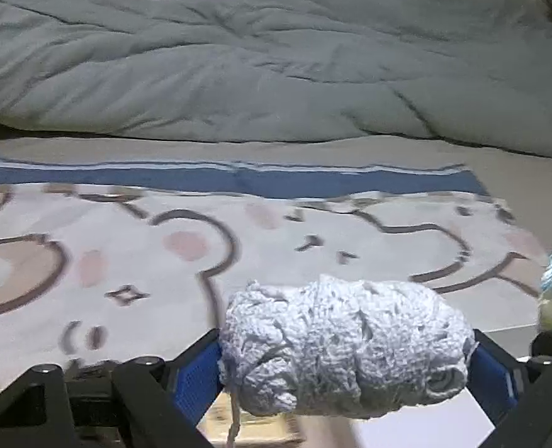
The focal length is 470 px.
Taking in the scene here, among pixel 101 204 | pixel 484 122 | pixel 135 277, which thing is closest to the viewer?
pixel 135 277

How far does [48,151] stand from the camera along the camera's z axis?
0.619 m

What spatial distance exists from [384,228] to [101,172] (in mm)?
369

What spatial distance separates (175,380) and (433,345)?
0.068 metres

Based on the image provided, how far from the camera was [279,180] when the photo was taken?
0.647 metres

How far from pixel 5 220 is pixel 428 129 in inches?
29.21

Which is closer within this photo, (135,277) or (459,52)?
(135,277)

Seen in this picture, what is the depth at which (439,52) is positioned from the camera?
3.170ft

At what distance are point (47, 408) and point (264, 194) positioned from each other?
0.536m

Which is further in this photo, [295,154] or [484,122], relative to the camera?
[484,122]

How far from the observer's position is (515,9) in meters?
1.090

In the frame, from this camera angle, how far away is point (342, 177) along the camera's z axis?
0.684 metres

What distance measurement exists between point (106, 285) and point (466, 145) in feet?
2.494

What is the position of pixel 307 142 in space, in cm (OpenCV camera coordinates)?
(5.1, -13.6, 77.9)

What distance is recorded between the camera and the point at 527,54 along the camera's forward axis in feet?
3.319

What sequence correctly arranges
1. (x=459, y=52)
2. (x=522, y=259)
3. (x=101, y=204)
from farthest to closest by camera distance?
(x=459, y=52) > (x=522, y=259) > (x=101, y=204)

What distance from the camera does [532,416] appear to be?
0.070 meters

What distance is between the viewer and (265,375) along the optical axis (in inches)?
4.75

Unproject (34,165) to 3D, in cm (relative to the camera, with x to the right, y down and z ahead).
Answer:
(-32.2, -7.6, 56.1)

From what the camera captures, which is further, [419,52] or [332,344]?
[419,52]

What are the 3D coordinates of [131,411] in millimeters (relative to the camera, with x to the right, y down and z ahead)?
(-28, 35, 81)

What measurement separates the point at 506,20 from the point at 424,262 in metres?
0.918

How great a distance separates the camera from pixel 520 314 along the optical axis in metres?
0.489
